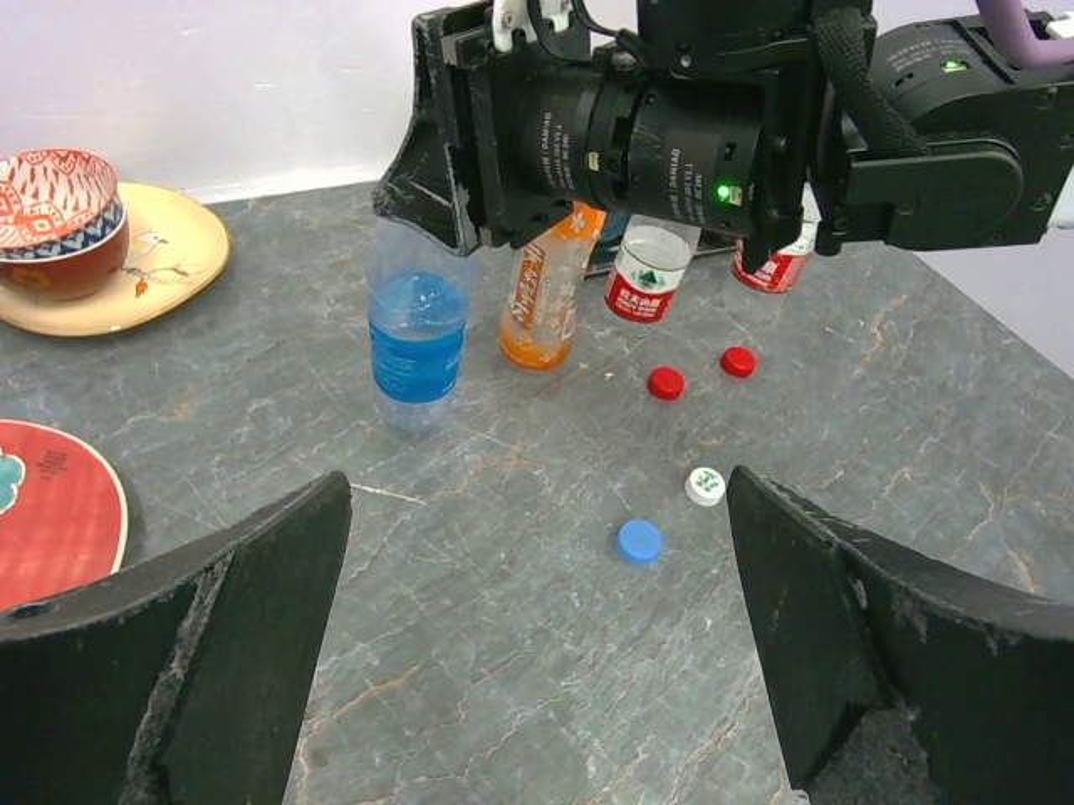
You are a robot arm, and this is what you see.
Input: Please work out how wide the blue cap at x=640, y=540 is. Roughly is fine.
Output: 3 cm.
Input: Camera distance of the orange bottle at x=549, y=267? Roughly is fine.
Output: 49 cm.
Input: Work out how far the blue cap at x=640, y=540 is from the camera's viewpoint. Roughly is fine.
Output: 48 cm.
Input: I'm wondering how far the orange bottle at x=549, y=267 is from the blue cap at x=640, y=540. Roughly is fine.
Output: 21 cm.
